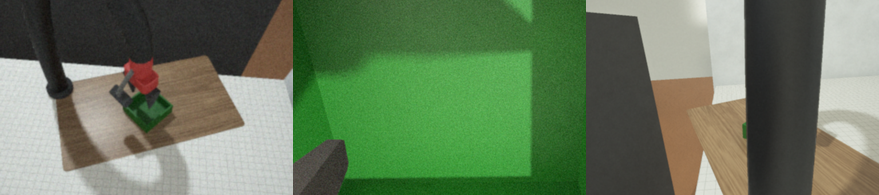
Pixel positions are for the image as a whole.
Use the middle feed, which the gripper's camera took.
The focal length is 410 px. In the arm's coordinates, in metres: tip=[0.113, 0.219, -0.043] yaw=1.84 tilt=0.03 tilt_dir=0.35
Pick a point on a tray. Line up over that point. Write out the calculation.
Tray: at (450, 51)
Spot straight below the gripper: (501, 53)
Error right in the image ≈ -0.020 m
Error up in the image ≈ 0.000 m
Image right, in the arm's axes = (cos(yaw), sin(yaw)) = (cos(1.84), sin(1.84)) = (-0.266, 0.964)
Image up, in the arm's axes = (-sin(yaw), cos(yaw)) = (-0.964, -0.266)
Move = error right × image right + error up × image up = -0.020 × (-0.266, 0.964) + 0.000 × (-0.964, -0.266) = (0.005, -0.019) m
Target = tip + move = (0.113, 0.219) + (0.005, -0.019) = (0.118, 0.200) m
Distance to move = √(0.005² + (-0.019)²) = 0.01965 m
Lined up before the move (within 0.02 m)? 0.01965 < 0.02, so yes
